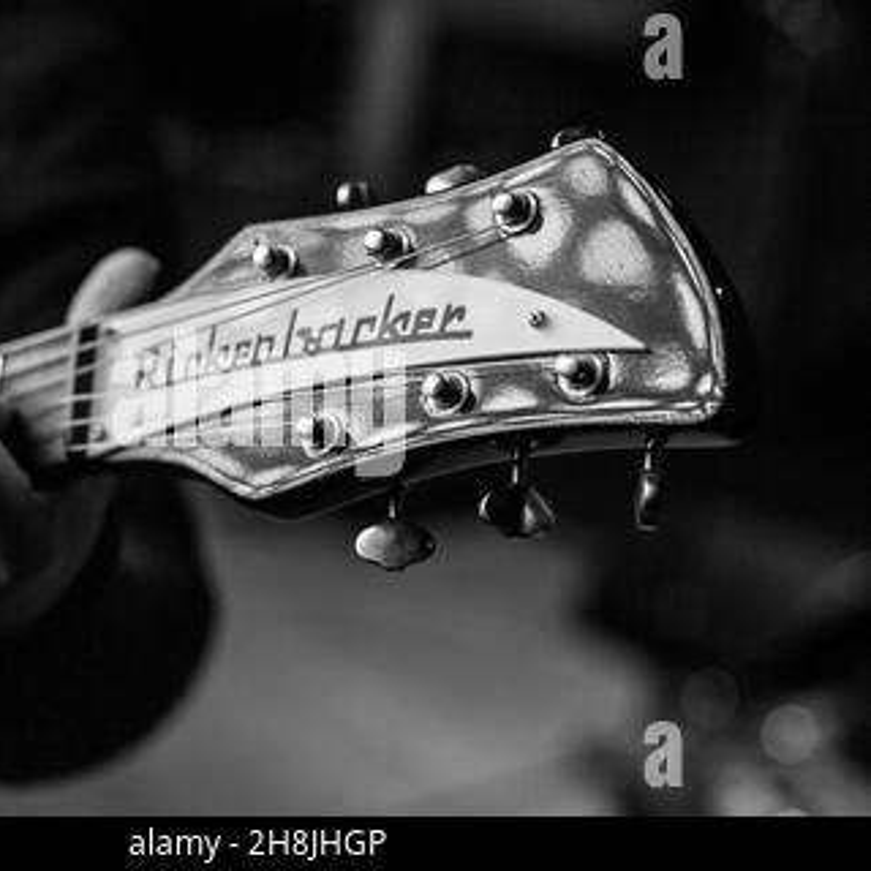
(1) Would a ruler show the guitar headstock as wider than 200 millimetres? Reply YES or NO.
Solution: NO.
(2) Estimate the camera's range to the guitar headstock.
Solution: 548 millimetres.
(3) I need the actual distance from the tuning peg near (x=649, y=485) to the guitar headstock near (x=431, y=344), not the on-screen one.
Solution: 70 millimetres.
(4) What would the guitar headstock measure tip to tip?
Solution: 169 millimetres.
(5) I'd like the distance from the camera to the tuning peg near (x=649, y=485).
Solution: 515 millimetres.
